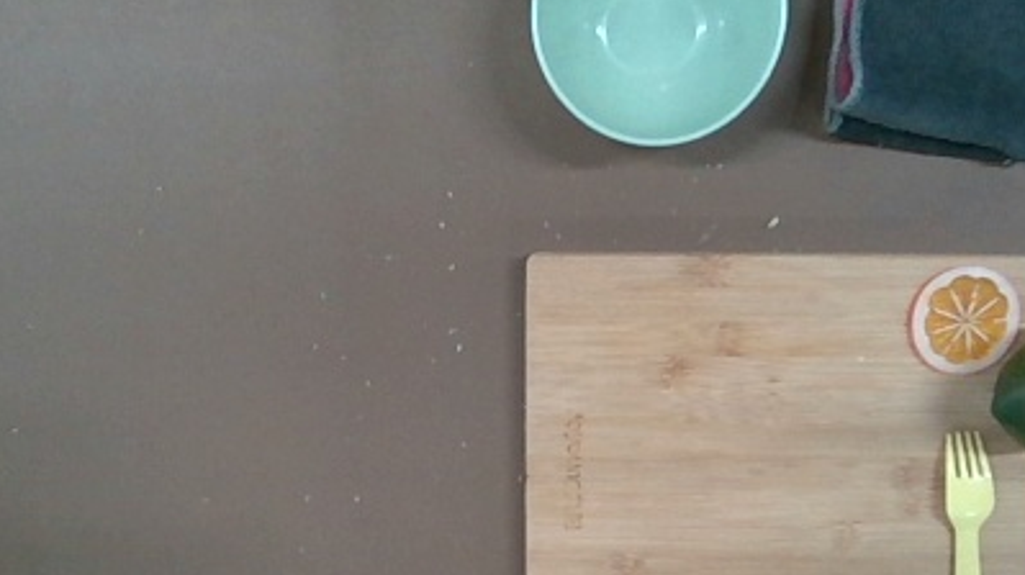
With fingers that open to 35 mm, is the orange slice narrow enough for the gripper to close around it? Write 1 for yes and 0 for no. 0
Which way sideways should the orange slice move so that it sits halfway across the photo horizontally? left
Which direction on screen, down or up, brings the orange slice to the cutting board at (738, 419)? down
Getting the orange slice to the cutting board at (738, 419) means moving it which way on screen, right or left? left
